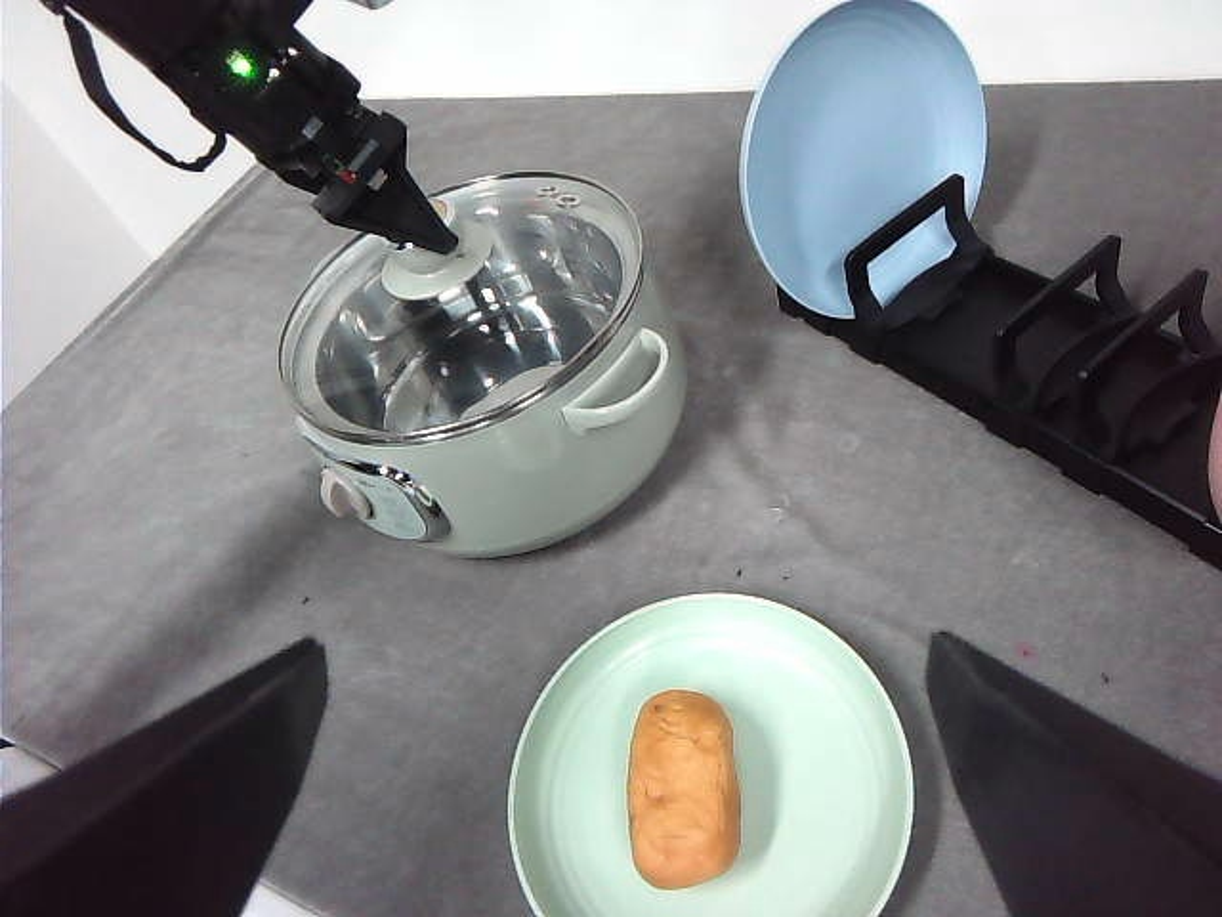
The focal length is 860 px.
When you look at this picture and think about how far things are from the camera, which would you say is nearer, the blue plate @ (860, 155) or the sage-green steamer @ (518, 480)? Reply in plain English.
Closer: the sage-green steamer
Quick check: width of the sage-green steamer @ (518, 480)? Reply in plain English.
Best guess: 22.6 cm.
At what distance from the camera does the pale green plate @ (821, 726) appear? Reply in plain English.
Roughly 43.9 cm from the viewpoint.
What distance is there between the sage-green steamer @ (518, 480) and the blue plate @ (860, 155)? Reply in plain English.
Close to 32.1 cm.
